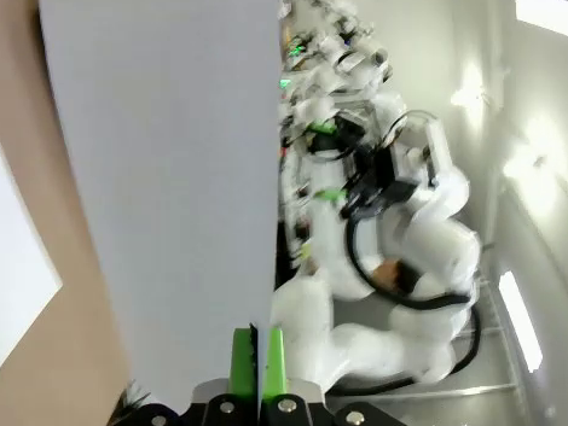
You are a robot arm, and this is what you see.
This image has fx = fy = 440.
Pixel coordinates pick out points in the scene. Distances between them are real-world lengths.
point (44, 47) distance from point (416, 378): 0.998 m
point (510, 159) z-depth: 3.713 m
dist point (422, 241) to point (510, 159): 3.637 m
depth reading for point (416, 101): 5.106 m
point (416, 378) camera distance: 0.966 m
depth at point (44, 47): 0.425 m
